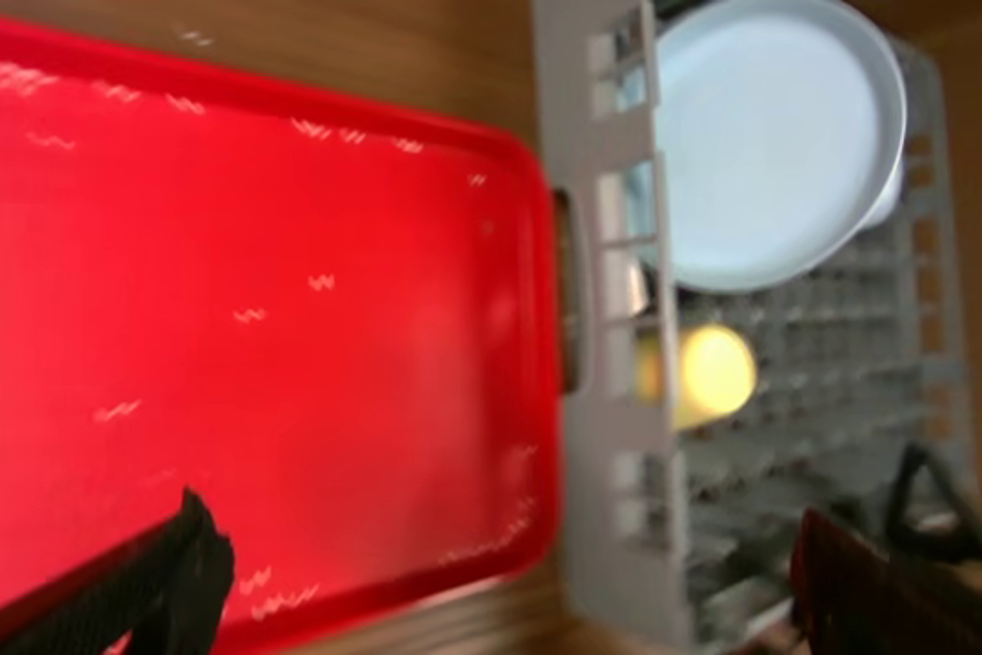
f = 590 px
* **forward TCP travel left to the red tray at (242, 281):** 22 cm
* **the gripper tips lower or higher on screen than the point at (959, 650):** Higher
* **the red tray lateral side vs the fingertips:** Left
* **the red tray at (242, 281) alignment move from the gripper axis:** 14 cm left; 4 cm down
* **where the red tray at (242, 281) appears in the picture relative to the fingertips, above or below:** Above
